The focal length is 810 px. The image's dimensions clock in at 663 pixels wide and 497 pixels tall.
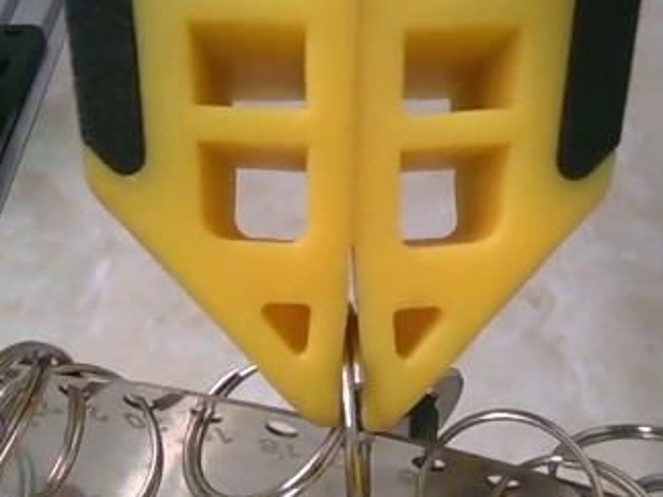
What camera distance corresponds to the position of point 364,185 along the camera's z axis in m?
0.077

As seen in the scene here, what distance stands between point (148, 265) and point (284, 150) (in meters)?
0.320

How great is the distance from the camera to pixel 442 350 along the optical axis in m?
0.084

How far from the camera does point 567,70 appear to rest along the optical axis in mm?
73

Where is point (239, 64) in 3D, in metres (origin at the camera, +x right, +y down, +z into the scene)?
(-0.009, -0.018, 0.079)

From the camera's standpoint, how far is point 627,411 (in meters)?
0.329

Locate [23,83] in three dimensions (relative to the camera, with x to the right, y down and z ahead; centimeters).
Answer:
(-17.7, -9.5, 46.8)

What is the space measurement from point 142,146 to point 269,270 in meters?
0.017

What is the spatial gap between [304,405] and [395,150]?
29mm

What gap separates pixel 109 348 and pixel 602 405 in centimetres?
21.1

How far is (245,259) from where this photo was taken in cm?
7.9

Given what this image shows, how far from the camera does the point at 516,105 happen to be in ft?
0.242

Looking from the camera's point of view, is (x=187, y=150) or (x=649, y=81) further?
(x=649, y=81)

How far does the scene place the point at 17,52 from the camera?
485 mm

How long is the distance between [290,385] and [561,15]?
0.148ft

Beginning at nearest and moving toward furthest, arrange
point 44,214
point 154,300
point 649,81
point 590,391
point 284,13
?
point 284,13, point 590,391, point 154,300, point 44,214, point 649,81

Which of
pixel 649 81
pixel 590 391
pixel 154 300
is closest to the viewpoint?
pixel 590 391

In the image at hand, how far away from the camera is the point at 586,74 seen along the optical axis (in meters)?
0.073

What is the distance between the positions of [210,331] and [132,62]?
0.295 meters

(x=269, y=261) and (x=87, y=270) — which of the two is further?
(x=87, y=270)

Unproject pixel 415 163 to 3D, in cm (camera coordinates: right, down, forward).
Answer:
(0.8, -0.8, 8.0)

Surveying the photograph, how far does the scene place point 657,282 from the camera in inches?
14.71

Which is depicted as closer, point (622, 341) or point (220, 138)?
point (220, 138)
